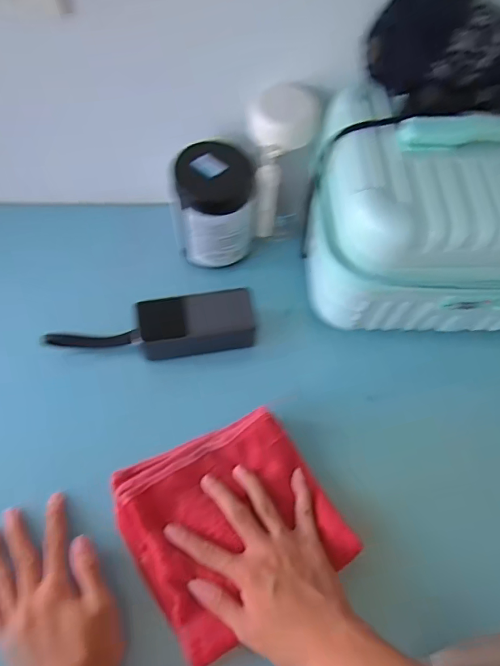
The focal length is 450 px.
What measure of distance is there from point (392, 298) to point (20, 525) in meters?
0.413

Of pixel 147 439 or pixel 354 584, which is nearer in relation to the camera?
pixel 354 584

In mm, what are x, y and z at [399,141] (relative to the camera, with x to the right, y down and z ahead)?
(131, -167, 392)

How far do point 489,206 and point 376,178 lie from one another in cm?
9.5

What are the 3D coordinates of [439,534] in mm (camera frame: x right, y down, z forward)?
(234, 249, 554)

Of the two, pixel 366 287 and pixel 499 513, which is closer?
pixel 366 287

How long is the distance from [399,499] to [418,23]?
52.8cm

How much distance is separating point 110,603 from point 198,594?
2.90 inches

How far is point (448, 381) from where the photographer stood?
57.0 centimetres

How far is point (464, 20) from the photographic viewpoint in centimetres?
37.7

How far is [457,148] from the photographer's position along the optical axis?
391 mm

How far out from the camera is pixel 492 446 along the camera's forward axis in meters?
0.531

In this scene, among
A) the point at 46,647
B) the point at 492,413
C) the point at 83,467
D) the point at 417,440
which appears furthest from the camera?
the point at 83,467

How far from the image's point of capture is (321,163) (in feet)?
1.417

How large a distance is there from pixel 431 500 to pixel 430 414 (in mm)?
108

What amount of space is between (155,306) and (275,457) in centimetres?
20.1

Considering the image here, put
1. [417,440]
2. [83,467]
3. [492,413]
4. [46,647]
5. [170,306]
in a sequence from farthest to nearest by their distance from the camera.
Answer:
[83,467] > [417,440] > [492,413] > [170,306] > [46,647]

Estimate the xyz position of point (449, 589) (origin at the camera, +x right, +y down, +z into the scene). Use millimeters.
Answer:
(236, 304, 531)

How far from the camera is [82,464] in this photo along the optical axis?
122.5 centimetres

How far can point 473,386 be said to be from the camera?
1.802 ft

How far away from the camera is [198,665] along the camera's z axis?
36.4 centimetres

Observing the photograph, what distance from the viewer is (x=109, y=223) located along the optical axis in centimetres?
85.1

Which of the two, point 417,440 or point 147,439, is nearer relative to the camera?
point 417,440
